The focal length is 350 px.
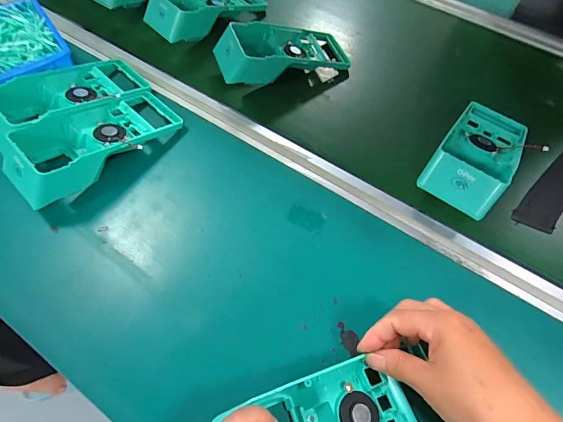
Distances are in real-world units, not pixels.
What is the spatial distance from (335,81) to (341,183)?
0.194 m

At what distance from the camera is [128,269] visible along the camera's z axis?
35.2 centimetres

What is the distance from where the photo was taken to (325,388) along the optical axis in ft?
0.964

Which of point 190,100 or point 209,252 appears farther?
point 190,100

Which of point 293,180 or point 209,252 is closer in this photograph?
point 209,252

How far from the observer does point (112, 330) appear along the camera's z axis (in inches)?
12.88

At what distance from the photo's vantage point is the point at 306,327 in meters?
0.332

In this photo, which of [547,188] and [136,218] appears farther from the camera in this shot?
[136,218]

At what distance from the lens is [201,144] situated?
17.25 inches

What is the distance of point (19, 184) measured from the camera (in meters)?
0.365

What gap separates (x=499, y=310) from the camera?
1.126ft

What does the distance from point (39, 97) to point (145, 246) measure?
25.2 cm

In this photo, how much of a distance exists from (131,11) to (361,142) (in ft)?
1.400

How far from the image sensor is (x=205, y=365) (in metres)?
0.316

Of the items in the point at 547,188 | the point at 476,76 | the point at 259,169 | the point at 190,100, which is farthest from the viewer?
the point at 476,76

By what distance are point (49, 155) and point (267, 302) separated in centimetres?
30.8

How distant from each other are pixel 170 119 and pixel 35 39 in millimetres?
208

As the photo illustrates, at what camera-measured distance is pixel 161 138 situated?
436 mm

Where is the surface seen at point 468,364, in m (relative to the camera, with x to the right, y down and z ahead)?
(0.123, 0.101, 0.230)

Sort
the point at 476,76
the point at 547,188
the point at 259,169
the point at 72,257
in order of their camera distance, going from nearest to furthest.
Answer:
the point at 547,188 < the point at 72,257 < the point at 259,169 < the point at 476,76

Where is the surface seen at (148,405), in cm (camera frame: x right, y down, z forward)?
(-11.3, 16.5, 29.8)

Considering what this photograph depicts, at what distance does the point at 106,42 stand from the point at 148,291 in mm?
400

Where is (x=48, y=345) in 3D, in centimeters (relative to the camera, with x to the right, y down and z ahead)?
(-21.6, 12.5, 32.6)
